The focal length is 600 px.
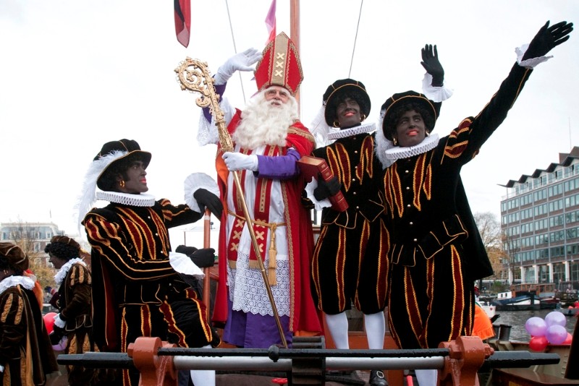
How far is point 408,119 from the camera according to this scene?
11.3 feet

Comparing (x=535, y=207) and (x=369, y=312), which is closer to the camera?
(x=369, y=312)

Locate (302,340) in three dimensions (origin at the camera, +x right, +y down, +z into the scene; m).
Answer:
(0.03, 0.38, 1.56)

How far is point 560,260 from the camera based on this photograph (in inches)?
2512

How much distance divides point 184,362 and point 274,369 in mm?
253

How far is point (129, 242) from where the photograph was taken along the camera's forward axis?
3.58m

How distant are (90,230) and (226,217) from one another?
1.07 meters

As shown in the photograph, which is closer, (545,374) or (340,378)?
(340,378)

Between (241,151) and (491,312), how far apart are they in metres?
16.1

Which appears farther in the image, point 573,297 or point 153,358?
point 573,297

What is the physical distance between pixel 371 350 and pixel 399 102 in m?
2.21

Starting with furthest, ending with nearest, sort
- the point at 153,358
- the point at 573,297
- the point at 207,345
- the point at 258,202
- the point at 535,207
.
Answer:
the point at 535,207 → the point at 573,297 → the point at 258,202 → the point at 207,345 → the point at 153,358

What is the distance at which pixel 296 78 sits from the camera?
4562mm

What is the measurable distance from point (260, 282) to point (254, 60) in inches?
61.7

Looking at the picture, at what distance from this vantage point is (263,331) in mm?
4000

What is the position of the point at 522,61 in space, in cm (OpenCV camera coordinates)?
(115, -65, 296)

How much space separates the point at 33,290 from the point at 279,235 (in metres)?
2.81

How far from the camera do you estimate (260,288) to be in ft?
13.3

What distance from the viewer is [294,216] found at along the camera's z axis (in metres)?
4.18

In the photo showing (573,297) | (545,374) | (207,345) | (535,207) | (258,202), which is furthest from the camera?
(535,207)

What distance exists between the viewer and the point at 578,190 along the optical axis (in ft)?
192

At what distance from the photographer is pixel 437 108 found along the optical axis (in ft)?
11.9

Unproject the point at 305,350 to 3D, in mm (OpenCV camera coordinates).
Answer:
(41, 393, 1503)
